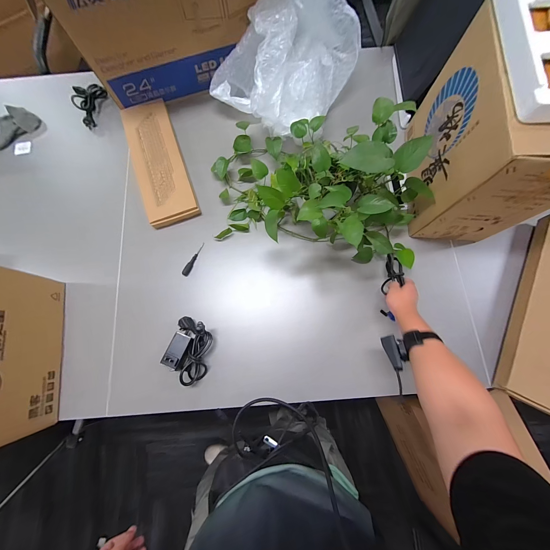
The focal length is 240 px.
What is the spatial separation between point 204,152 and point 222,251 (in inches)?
14.84

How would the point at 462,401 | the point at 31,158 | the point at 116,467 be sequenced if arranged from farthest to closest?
the point at 116,467 → the point at 31,158 → the point at 462,401

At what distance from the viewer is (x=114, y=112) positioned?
2.867 ft

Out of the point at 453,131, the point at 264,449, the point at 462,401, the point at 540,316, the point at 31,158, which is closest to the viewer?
the point at 462,401

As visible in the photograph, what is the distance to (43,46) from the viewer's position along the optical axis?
1137 millimetres

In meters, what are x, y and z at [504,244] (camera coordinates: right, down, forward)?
(0.689, -0.092, 0.720)

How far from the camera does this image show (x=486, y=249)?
715mm

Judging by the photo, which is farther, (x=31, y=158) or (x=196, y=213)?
(x=31, y=158)

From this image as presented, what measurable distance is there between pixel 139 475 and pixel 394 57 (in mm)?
2194

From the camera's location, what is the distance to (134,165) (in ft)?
2.53

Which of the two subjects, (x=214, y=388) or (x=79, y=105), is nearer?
(x=214, y=388)

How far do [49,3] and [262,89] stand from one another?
527 millimetres

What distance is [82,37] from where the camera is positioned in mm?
639

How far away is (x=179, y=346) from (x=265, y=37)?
0.84 m

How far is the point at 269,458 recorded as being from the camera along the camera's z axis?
45.4 cm

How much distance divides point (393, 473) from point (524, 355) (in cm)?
94.6

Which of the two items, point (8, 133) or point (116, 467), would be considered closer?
point (8, 133)

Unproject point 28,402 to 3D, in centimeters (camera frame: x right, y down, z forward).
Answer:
(-57.6, 29.8, 56.0)

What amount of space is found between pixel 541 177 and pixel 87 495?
203.5 cm

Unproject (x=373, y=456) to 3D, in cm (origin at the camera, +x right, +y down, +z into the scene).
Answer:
(50.0, 92.3, 121.9)

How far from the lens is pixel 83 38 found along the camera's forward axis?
0.64 m

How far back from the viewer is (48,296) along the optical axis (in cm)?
64.7

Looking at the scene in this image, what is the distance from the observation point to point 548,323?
0.62 m
